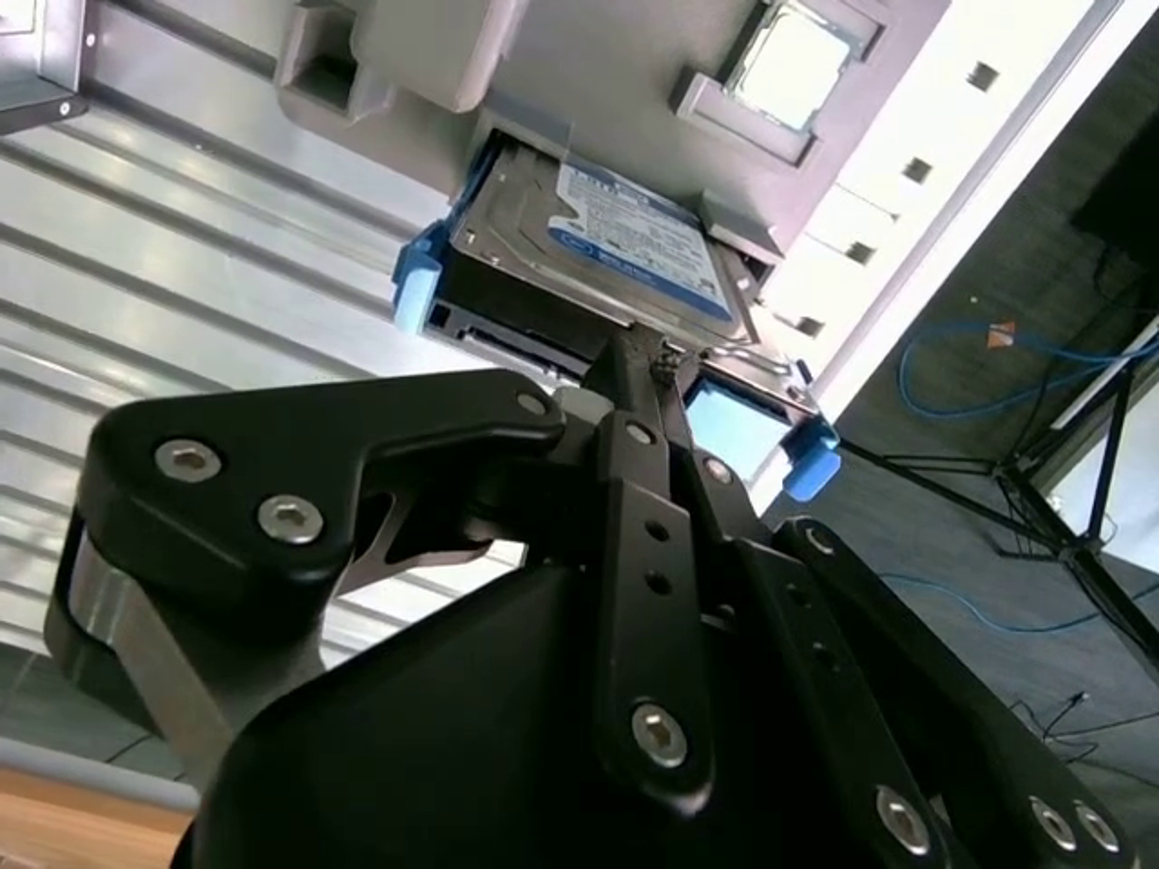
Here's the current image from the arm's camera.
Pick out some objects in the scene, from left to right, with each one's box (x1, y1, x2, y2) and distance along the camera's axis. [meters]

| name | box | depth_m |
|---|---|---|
| blue drive bracket | [393, 138, 500, 335] | 0.154 |
| silver hard drive | [451, 145, 759, 351] | 0.208 |
| blue drive bracket | [781, 360, 842, 503] | 0.182 |
| black metal stand | [842, 360, 1159, 684] | 1.133 |

